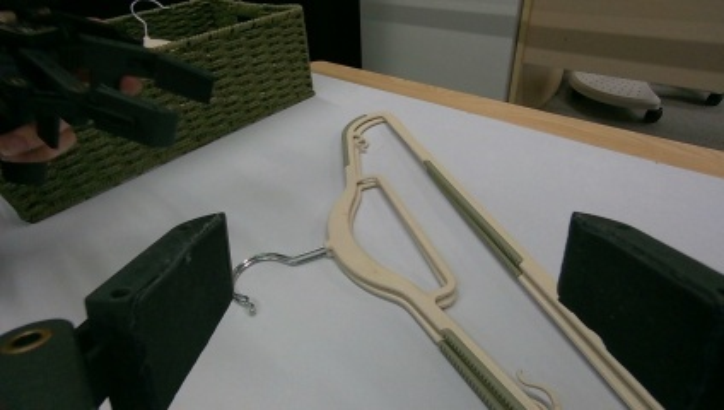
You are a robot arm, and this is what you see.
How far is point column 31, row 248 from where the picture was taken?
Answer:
33.1 centimetres.
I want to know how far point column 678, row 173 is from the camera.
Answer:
33.4 centimetres.
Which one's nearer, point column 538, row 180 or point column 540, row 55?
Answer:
Point column 538, row 180.
